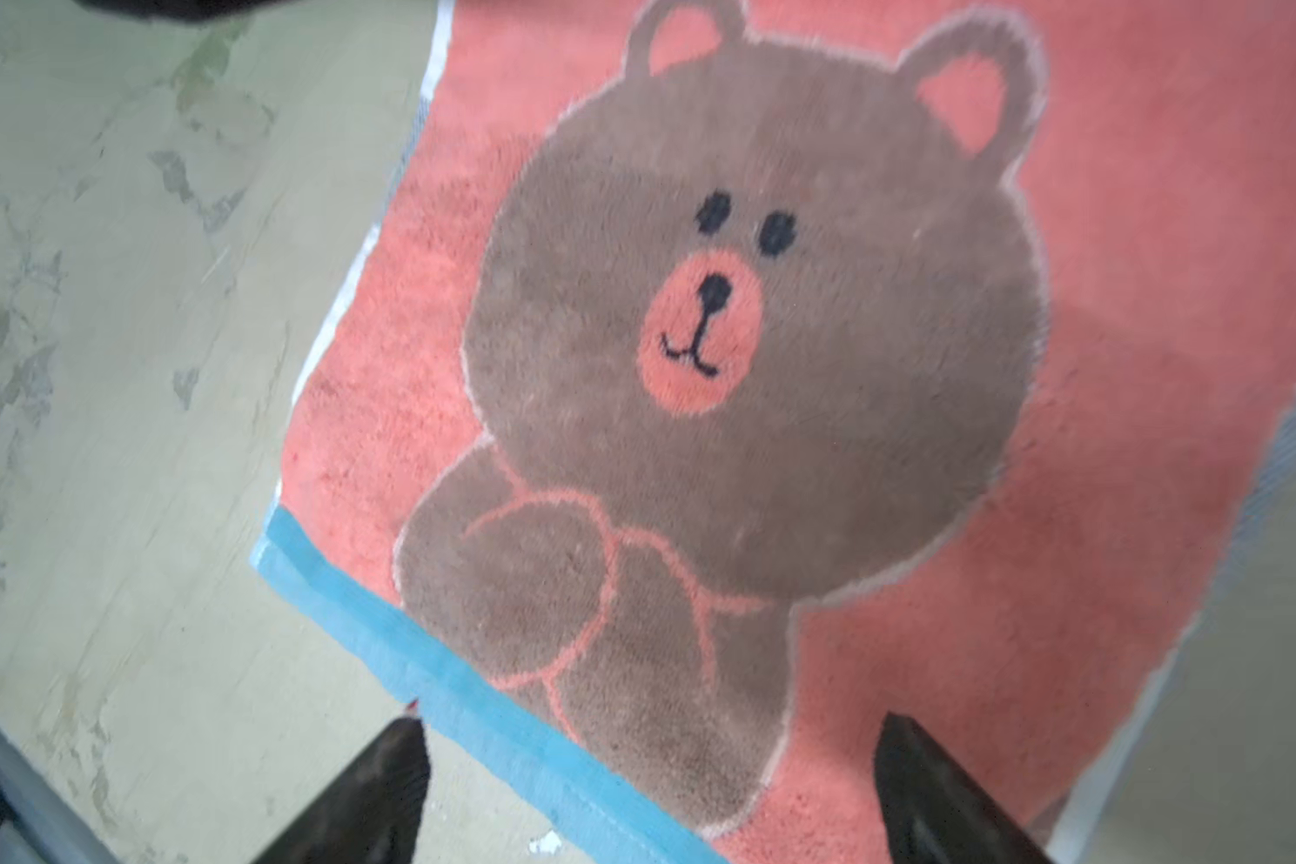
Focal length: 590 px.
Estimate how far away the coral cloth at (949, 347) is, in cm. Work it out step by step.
Real size ≈ 25.8 cm
Opposite edges: (443, 73), (1239, 505)
Size in the image = √((1239 - 443)² + (505 - 73)²) = 906 px
Depth = focal length × real size / size in the image = 590 × 25.8 / 906 = 16.8 cm
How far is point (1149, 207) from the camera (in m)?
0.135
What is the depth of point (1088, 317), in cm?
13.8
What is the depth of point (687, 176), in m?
0.175
